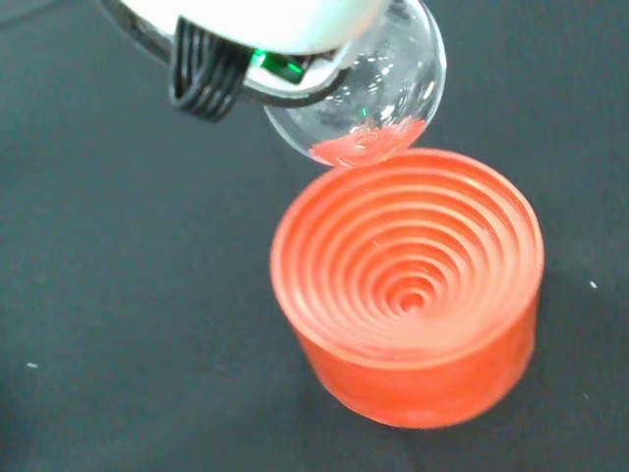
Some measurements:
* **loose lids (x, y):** Not in view.
* **true distance the spot at pixel (564, 53) to the stand at (414, 295) (m):** 0.189
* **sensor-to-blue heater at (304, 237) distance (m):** Not in frame.
